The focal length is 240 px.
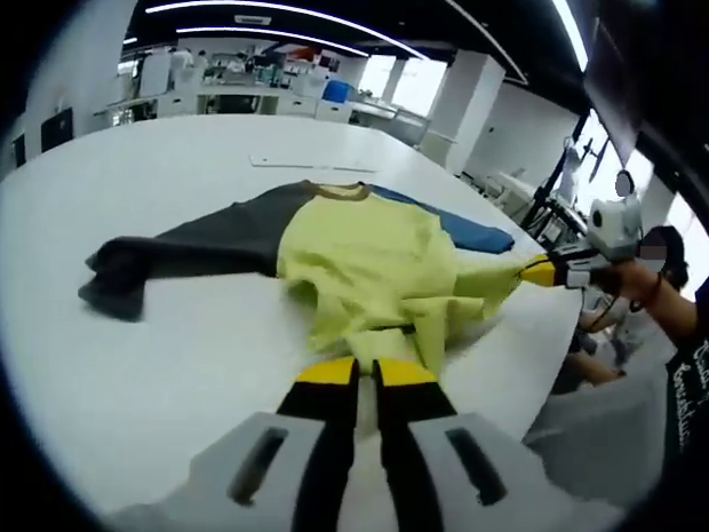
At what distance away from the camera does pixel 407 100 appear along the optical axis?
4867mm

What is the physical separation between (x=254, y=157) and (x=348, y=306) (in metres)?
0.440

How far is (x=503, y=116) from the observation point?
3617mm

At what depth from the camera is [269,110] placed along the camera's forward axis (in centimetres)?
201.8

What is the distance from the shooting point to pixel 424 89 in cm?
441.6

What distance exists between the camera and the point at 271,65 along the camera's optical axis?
3903mm

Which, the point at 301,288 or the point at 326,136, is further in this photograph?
the point at 326,136

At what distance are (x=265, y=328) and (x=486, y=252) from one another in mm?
423

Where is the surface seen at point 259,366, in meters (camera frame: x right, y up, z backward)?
(-0.075, -0.079, -0.167)

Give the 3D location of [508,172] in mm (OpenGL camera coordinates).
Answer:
(3130, 1897, -3927)

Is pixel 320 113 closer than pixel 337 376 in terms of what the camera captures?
No

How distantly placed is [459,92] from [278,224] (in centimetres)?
474.6

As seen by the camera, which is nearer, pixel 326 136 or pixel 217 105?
pixel 326 136

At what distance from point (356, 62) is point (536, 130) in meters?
5.494

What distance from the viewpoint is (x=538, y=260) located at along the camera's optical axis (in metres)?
0.252

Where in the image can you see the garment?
(369,257)

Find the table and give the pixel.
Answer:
[124,366]

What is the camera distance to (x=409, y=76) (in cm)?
462.2

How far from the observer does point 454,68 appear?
3.137 meters
